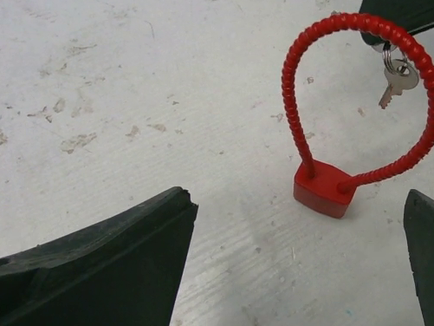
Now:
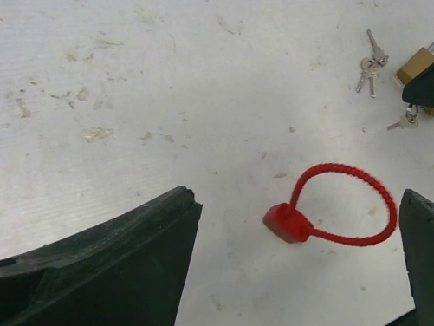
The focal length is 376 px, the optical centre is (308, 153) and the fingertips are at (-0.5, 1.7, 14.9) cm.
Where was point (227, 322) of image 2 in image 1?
out of view
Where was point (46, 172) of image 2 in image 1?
[27, 196]
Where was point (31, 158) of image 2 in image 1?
[10, 184]
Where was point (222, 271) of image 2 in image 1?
[253, 273]
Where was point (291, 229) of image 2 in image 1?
[323, 190]
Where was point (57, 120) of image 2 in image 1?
[35, 139]
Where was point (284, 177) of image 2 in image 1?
[313, 137]
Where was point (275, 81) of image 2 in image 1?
[277, 32]
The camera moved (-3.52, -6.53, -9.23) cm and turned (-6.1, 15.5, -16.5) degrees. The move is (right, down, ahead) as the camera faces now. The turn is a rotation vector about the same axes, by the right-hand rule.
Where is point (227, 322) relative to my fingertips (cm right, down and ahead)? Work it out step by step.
In image 1: out of view, so can't triangulate
Depth ≈ 28.4 cm
Right of the camera = (x − centre x) × depth ÷ focal length = (227 − 308) × 28.4 ÷ 376 = -6.1 cm
Down from the camera = (y − centre y) × depth ÷ focal length = (322 − 153) × 28.4 ÷ 376 = 12.8 cm
Offset = (right, down, depth) − fingertips = (-6.1, 12.8, 28.4) − (-0.5, 1.7, 14.9) = (-5.6, 11.1, 13.5) cm
Between the fingers? no
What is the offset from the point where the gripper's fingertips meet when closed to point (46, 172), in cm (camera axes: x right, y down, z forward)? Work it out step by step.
In image 1: (27, 196)
Lens distortion: small
Without the rotation = (27, 196) rotated by (6.1, -15.5, 16.5) degrees = (-174, 38)
Parallax in x = -174 − 46 = -220 px
Pixels from centre = -174 − 308 = -482 px
Depth = (focal length × move right − pixels from centre × move ahead) ÷ parallax = (376 × (-3.52) − (-482) × (-9.23)) ÷ (-220) = (-1323.52 − 4448.86) ÷ (-220) = -5772.38 ÷ (-220) = 26.2 cm
Right of the camera ≈ -18.5 cm
Down from the camera ≈ 1.3 cm
Offset = (right, down, depth) − fingertips = (-18.5, 1.3, 26.2) − (-0.5, 1.7, 14.9) = (-18.0, -0.4, 11.3) cm
Between the fingers? no
